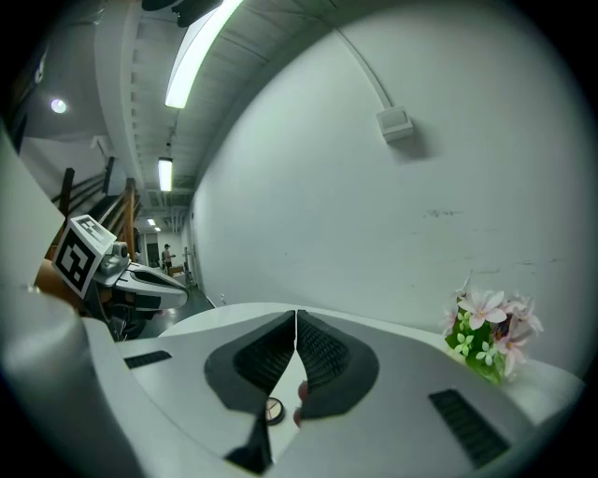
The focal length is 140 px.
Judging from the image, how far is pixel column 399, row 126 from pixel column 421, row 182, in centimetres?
15.8 centimetres.

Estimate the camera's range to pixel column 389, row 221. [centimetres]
35.5 centimetres.

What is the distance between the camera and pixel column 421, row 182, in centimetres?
28.2 centimetres.

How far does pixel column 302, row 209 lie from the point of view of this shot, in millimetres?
574 millimetres.

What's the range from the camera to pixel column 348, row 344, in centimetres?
6.3 centimetres.

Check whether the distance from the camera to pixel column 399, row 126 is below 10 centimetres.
Nope.

